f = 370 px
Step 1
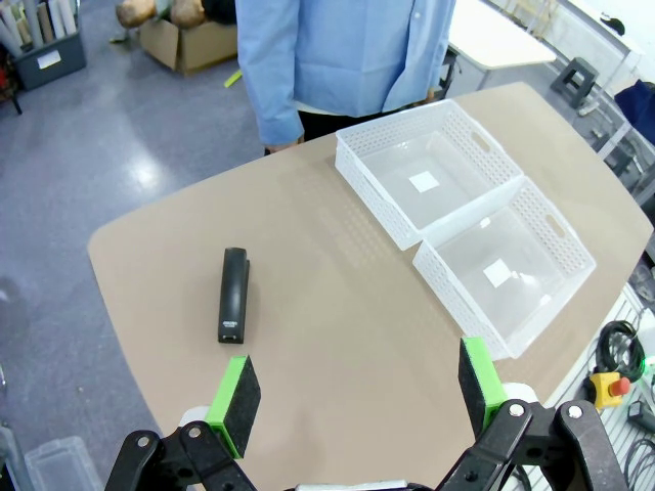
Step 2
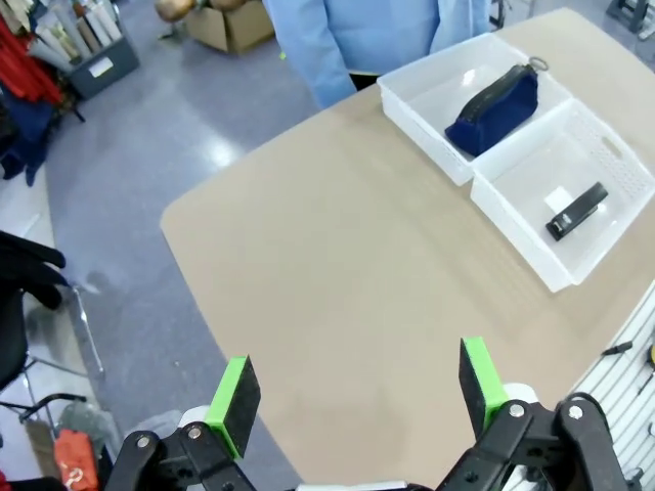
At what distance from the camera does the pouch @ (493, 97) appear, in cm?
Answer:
about 49.1 centimetres
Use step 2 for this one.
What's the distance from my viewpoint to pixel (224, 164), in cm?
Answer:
about 176.8 centimetres
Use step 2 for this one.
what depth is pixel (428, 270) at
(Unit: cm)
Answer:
about 50.0 centimetres
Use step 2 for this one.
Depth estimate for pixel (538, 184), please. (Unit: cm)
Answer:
about 53.2 centimetres
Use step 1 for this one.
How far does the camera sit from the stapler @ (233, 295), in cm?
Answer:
about 43.8 centimetres
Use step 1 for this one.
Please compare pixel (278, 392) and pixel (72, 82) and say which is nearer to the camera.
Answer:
pixel (278, 392)
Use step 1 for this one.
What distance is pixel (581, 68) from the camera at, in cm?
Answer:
about 251.1 centimetres
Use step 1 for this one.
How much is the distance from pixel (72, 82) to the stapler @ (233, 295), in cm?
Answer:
about 252.1 centimetres
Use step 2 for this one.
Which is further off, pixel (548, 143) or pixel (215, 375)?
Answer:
pixel (215, 375)
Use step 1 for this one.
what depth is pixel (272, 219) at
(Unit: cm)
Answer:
about 55.5 centimetres
